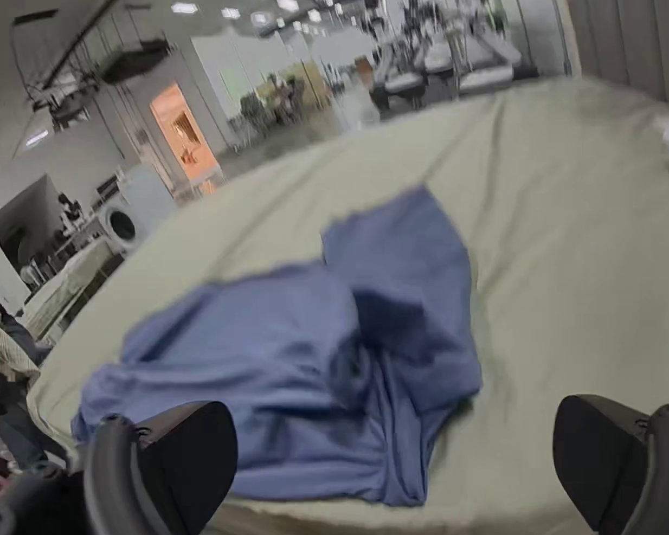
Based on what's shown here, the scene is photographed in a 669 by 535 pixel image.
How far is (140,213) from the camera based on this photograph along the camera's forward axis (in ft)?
8.465

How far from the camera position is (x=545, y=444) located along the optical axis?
145 mm

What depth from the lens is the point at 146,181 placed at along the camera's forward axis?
2.712 meters

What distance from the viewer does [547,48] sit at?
2.400 meters

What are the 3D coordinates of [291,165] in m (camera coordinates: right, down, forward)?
(-0.166, -0.377, 1.108)

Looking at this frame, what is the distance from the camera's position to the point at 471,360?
0.203 meters

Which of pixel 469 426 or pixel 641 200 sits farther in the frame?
pixel 641 200

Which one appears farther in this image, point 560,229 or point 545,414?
point 560,229

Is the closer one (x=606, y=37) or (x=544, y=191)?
(x=544, y=191)

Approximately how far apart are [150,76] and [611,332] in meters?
9.207

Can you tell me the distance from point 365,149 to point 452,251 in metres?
0.634

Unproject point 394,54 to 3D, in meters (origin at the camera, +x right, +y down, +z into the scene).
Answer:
(0.650, -2.688, 3.235)

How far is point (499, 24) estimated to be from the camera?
1748 mm

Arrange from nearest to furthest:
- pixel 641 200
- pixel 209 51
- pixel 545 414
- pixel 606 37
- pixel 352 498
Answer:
pixel 545 414
pixel 352 498
pixel 641 200
pixel 606 37
pixel 209 51

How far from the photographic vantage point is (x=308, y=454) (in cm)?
21.7

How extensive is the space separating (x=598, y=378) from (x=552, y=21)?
3900 millimetres

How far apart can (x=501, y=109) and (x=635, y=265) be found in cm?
68.9

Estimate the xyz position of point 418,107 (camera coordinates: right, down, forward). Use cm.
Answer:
(101.6, -206.9, 351.9)

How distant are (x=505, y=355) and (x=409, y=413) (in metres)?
0.088

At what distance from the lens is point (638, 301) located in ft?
0.554

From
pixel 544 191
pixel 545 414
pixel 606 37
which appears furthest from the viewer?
pixel 606 37

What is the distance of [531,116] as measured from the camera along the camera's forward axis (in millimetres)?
564

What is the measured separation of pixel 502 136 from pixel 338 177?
390 mm
